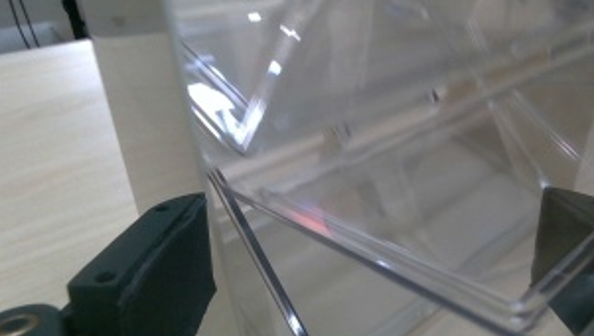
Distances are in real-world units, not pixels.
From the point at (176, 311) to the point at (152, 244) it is 14 mm.
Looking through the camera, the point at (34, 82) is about 373 mm away.
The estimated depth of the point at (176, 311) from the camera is 80 mm.
